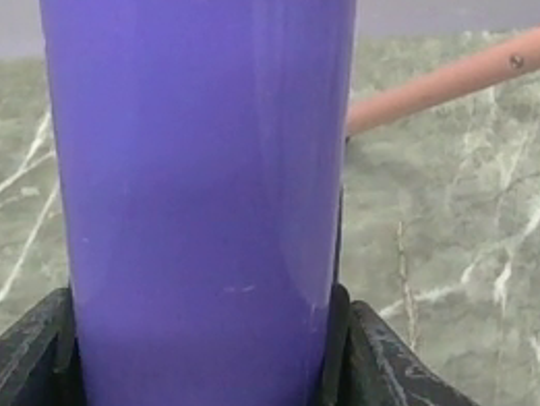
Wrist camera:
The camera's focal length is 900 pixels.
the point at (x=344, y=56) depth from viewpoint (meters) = 0.10
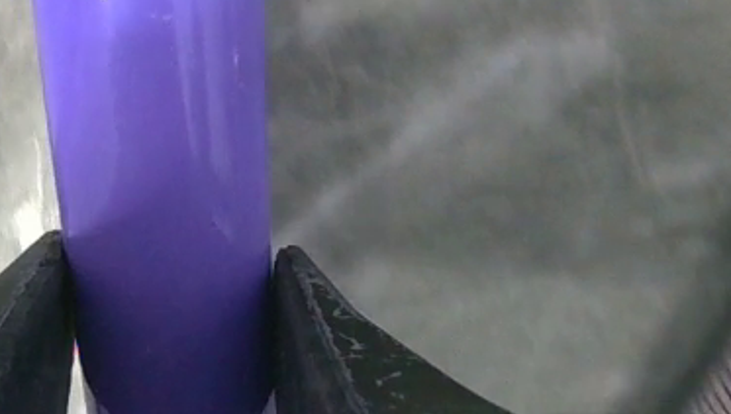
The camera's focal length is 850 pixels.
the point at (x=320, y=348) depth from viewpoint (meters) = 0.10
